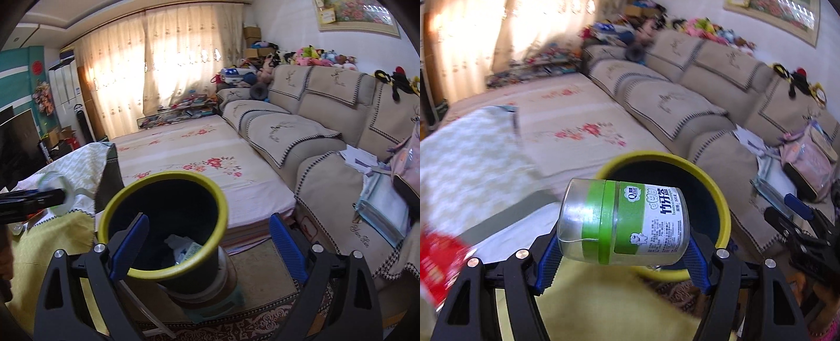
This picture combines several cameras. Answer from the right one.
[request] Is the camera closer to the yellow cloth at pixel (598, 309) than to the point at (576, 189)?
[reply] No.
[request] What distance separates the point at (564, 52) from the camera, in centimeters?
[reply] Approximately 198.2cm.
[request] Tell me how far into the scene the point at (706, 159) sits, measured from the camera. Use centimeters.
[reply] Approximately 85.2cm.
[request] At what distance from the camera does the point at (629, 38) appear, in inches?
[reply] Approximately 68.5in.
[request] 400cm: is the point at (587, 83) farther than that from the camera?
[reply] No.
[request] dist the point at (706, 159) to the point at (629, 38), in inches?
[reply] Approximately 70.9in.
